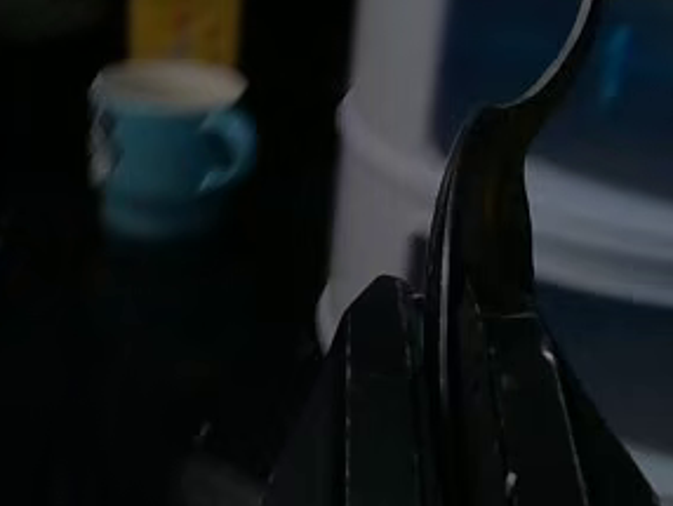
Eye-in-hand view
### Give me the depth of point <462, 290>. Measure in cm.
9.4 cm or so.

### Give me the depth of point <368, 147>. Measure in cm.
37.3 cm or so.

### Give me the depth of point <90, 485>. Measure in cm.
37.1 cm or so.

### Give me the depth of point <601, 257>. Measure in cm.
32.1 cm or so.

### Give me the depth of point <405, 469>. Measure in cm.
7.6 cm or so.

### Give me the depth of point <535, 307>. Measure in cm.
9.4 cm or so.

